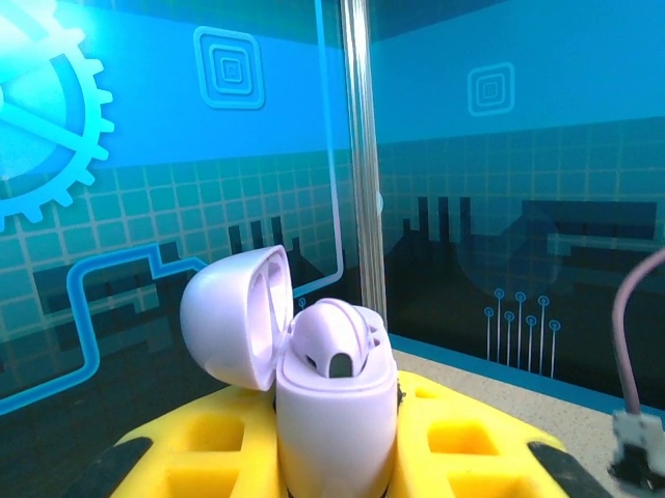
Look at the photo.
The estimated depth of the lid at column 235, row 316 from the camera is 2.5 inches.
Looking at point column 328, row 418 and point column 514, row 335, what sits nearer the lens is point column 328, row 418.
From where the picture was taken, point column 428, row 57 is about 27.8 inches away.
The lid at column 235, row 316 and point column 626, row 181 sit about 25.5 inches from each other.
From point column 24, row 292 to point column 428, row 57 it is 27.3 inches.
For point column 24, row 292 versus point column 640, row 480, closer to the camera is point column 640, row 480.
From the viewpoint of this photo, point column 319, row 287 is 31.5 inches away.
